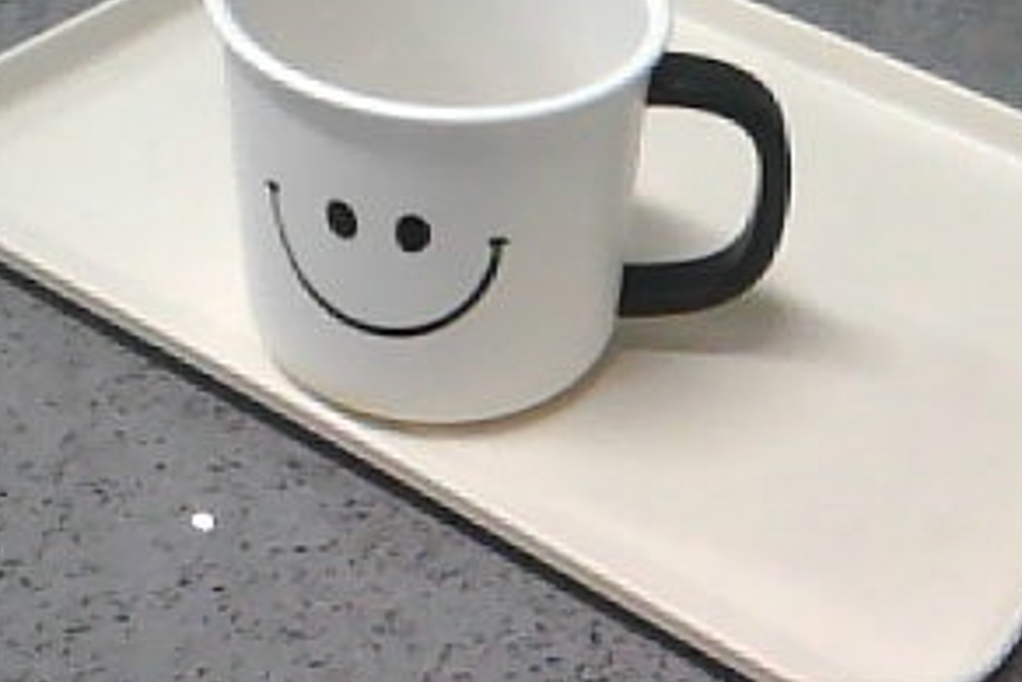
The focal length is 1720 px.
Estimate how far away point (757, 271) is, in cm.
39.6
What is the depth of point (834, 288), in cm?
44.0
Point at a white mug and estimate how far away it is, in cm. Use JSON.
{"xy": [446, 50], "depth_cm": 40.6}
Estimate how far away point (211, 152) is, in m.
0.456
